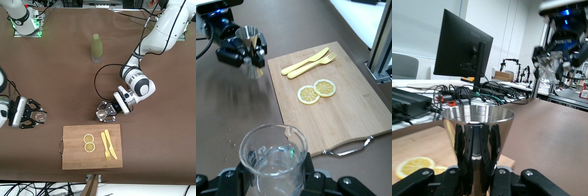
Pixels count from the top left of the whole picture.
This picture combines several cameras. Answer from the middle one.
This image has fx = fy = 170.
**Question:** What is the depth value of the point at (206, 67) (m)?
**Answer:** About 0.57 m from the camera.

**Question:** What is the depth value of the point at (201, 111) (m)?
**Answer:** Depth: 0.46 m.

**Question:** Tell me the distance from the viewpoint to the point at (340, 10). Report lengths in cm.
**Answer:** It's roughly 69 cm from the lens.

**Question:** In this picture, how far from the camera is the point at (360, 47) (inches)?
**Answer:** Roughly 21 in.

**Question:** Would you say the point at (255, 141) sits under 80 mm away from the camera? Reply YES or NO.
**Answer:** NO

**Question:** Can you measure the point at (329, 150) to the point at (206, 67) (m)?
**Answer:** About 0.49 m apart.

